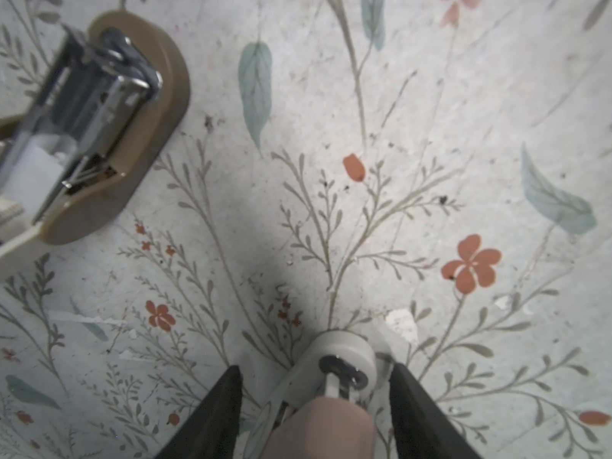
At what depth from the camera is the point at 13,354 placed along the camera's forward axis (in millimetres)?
144

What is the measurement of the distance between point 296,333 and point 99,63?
0.098 meters

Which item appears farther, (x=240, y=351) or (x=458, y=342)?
(x=240, y=351)

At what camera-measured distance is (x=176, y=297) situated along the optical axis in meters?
0.109

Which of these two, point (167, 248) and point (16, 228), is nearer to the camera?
point (16, 228)

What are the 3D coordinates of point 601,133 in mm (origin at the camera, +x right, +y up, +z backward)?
(78, 24, -64)

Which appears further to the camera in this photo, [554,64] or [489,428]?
[489,428]

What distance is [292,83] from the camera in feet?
0.245

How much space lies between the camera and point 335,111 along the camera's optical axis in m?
0.075

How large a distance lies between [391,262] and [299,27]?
0.071m

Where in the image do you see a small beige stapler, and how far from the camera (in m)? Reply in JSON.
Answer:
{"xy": [343, 365], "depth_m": 0.093}

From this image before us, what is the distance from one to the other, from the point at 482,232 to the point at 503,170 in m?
0.018

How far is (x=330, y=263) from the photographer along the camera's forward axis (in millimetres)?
91

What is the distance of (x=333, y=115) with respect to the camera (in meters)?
0.075

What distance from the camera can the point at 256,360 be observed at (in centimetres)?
11.2

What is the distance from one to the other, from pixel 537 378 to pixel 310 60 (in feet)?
0.420

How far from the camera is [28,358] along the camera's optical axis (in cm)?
14.3

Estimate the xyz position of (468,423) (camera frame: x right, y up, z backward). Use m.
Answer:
(0.067, -0.075, -0.103)
